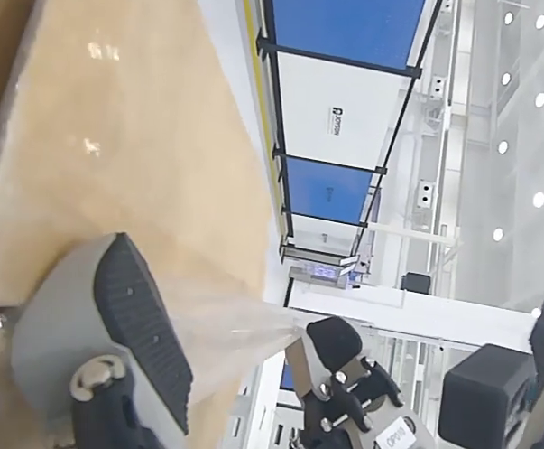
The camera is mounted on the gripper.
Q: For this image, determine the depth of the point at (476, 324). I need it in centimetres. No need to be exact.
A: 632 centimetres
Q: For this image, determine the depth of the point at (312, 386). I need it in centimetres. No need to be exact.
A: 28 centimetres
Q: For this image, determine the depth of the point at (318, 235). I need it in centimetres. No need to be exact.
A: 617 centimetres
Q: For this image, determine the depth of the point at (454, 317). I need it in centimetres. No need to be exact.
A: 643 centimetres
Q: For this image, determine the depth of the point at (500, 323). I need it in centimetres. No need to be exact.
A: 623 centimetres
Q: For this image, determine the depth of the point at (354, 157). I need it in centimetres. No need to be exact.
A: 415 centimetres
